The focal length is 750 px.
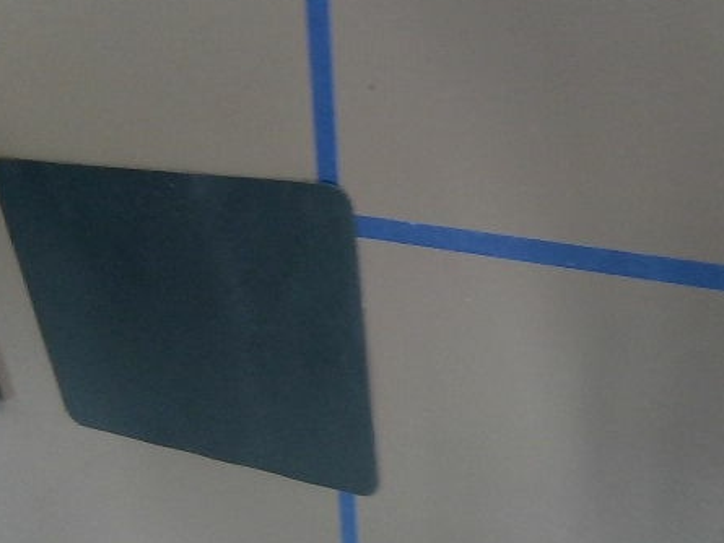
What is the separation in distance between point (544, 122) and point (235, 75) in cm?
12.6

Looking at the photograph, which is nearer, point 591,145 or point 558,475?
point 591,145

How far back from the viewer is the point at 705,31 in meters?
0.22

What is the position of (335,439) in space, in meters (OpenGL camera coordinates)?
(-0.013, -0.083, -0.368)

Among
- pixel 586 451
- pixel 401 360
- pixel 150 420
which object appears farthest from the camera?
pixel 150 420

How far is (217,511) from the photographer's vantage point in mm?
437

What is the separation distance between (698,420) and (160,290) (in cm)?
25.4

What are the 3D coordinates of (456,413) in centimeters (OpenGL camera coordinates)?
(4.2, -6.3, -32.7)

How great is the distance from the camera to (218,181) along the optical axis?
0.33 meters

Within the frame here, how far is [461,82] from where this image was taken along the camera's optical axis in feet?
0.86

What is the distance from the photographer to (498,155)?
0.879ft

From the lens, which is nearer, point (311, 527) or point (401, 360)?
point (401, 360)

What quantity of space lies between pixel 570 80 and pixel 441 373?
13.6cm

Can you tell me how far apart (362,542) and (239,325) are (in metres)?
0.13

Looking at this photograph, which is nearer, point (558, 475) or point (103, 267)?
point (558, 475)

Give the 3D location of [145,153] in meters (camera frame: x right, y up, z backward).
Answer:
(-0.096, 0.052, -0.345)

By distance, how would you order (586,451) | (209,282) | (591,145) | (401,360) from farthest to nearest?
(209,282) → (401,360) → (586,451) → (591,145)

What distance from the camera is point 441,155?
278 millimetres

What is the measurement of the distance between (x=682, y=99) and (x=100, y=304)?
30.2 centimetres

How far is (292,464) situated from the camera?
391mm

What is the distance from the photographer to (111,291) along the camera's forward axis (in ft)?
1.30

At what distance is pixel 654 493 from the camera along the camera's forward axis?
0.977 feet

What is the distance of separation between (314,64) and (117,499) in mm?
322
